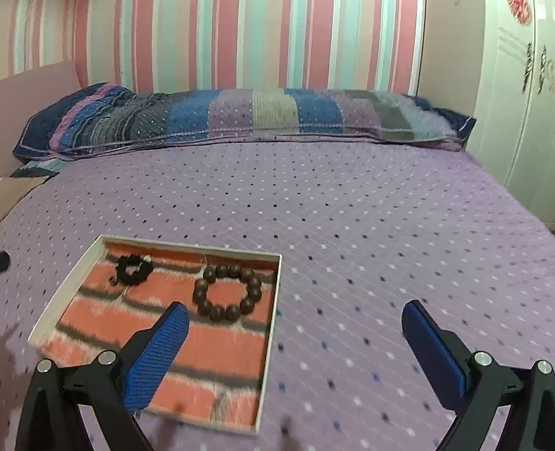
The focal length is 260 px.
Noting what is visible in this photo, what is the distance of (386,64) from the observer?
4.089 feet

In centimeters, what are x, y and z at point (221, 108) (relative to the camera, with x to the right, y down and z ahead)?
(-20.8, -42.9, 87.4)

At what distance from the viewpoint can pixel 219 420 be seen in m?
0.20

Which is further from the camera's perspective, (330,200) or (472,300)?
(330,200)

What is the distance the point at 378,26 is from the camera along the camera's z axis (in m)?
1.10

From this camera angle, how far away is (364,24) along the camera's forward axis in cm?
110.8

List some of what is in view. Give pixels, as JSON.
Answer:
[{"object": "white wardrobe", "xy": [537, 90]}]

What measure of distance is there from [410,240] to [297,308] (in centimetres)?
26.0

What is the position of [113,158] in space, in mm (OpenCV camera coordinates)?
(-614, -250, 811)

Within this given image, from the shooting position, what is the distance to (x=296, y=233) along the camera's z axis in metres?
0.45

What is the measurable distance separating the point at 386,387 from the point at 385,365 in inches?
1.11

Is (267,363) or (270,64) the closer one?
(267,363)

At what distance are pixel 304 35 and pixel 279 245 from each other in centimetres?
134.0

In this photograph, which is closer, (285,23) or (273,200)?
(273,200)

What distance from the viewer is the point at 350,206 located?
1.737ft

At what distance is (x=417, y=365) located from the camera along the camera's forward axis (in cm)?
24.3

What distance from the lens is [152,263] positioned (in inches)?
14.63

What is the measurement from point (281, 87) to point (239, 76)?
0.839 ft
